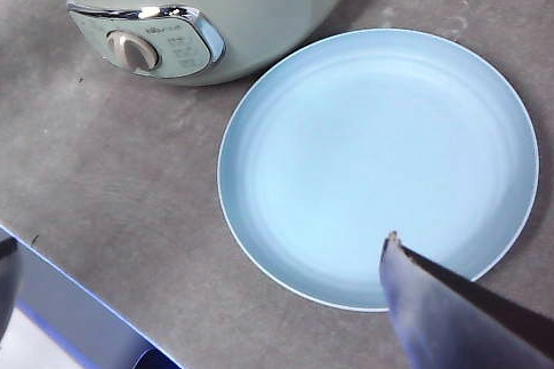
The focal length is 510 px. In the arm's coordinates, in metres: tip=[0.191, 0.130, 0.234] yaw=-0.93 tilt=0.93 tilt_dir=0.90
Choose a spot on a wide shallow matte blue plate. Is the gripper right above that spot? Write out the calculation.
Wide shallow matte blue plate: pixel (375, 131)
Going straight down, the gripper lands at: (321, 366)
Offset right in the image ≈ 0.057 m
Offset up in the image ≈ 0.151 m
Image right, in the arm's axes = (cos(yaw), sin(yaw)) = (cos(-0.93), sin(-0.93)) = (0.598, -0.802)
Image up, in the arm's axes = (-sin(yaw), cos(yaw)) = (0.802, 0.598)
Move = offset right * image right + offset up * image up = 0.057 * (0.598, -0.802) + 0.151 * (0.802, 0.598) = (0.155, 0.045) m
Goal = tip + move = (0.191, 0.130) + (0.155, 0.045) = (0.346, 0.175) m
Length of the move = sqrt(0.155^2 + 0.045^2) = 0.161 m
Lined up (within 0.02 m)? 0.161 >= 0.02, so no
